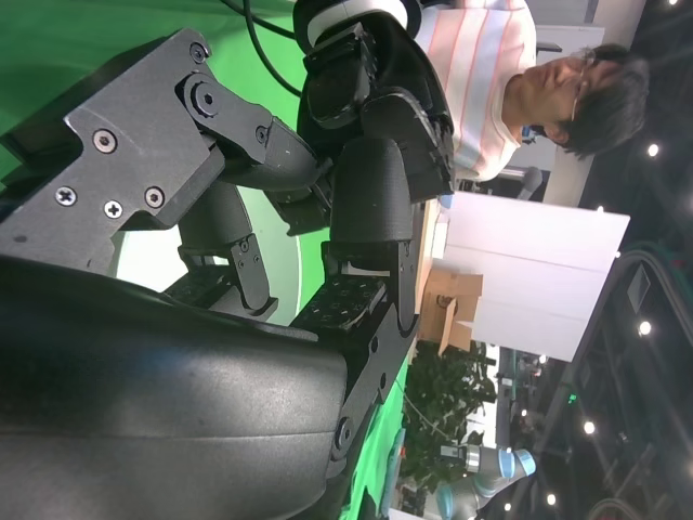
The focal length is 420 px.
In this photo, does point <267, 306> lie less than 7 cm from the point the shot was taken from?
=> No.
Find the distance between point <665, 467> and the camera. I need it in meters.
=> 3.058 m.
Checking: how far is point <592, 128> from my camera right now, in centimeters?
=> 96.4 cm.
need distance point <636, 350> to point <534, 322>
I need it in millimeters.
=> 1972 mm.
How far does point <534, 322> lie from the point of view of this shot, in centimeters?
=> 251.6 cm.
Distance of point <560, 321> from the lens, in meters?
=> 2.458 m.
